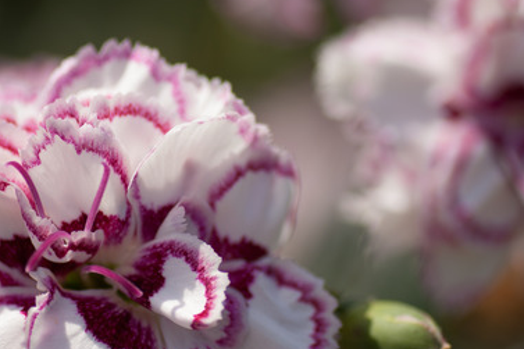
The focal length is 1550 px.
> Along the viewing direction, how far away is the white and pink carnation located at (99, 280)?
About 13.5 centimeters from the camera.
